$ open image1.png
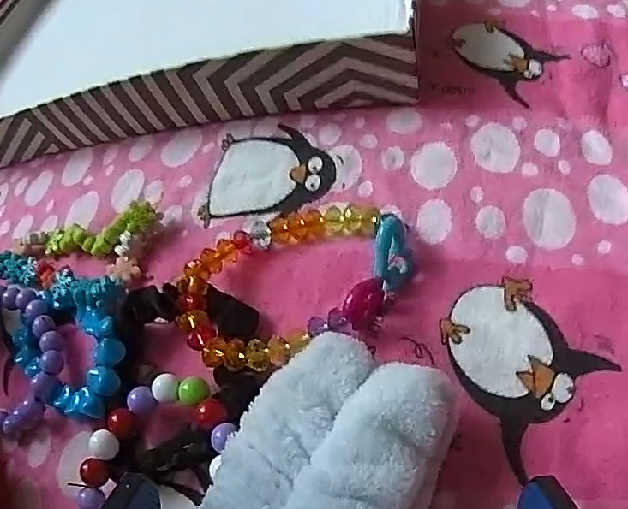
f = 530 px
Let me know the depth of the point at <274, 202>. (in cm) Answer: 19.5 cm
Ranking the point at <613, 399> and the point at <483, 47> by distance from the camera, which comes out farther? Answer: the point at <483, 47>
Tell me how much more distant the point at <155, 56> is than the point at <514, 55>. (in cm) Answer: 6.7 cm
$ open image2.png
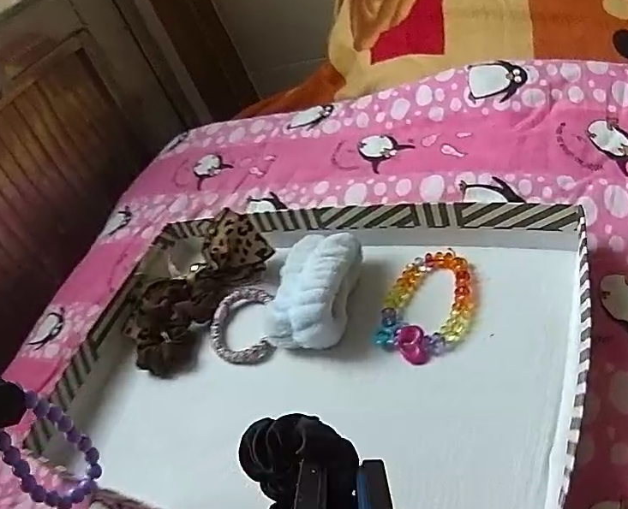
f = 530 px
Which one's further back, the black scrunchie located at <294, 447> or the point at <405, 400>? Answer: the point at <405, 400>
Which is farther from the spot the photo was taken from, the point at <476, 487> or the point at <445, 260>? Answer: the point at <445, 260>
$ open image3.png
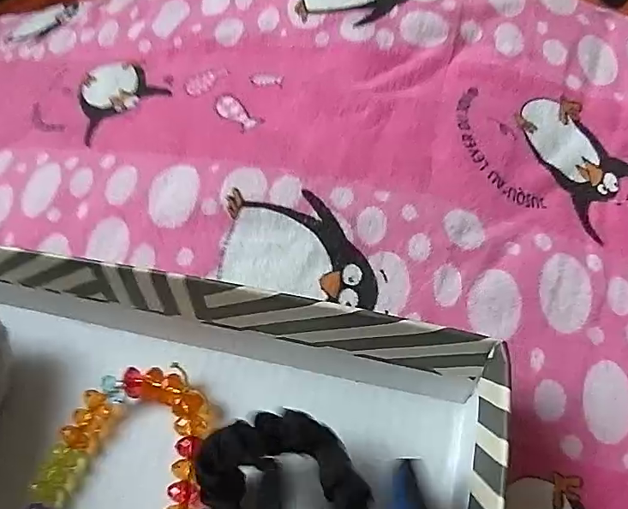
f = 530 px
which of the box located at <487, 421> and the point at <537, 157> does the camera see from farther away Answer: the point at <537, 157>
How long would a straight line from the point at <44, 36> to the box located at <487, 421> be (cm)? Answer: 29.7 cm
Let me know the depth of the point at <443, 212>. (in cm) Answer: 16.6 cm
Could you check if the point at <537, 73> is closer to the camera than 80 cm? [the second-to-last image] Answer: yes
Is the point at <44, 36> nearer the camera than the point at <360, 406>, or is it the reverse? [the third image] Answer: the point at <360, 406>
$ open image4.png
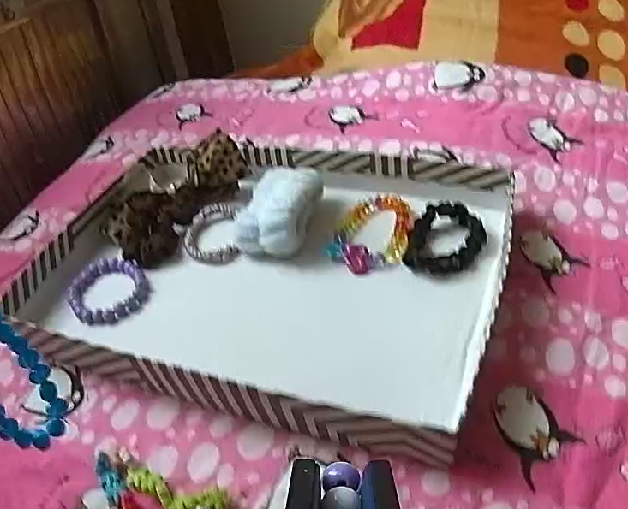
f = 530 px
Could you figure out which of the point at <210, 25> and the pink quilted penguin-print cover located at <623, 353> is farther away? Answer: the point at <210, 25>
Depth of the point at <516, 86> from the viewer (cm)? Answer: 46.1 cm
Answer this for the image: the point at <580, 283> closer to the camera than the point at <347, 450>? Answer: no
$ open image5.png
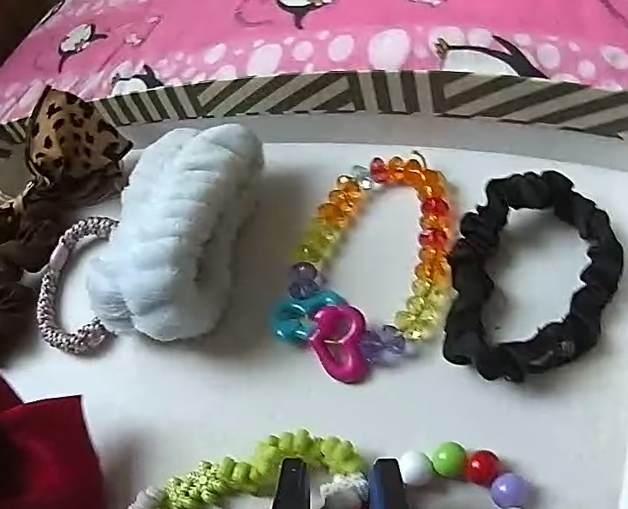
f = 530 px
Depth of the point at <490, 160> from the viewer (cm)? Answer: 18.3 cm
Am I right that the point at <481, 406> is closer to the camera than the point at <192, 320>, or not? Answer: yes
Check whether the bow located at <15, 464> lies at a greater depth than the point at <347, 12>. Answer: no
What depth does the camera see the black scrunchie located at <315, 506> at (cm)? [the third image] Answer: 12.7 cm
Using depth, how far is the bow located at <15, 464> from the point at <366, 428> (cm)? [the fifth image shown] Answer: 10.8 cm
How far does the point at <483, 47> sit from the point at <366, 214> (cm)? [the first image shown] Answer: 10.6 cm
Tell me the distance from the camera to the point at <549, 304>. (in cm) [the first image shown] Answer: 14.8 cm
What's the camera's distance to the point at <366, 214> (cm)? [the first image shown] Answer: 17.5 cm
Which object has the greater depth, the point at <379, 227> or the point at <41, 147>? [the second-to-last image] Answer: the point at <41, 147>
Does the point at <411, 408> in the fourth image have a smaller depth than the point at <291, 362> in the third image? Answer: no
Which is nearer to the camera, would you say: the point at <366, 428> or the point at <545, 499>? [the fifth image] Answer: the point at <545, 499>
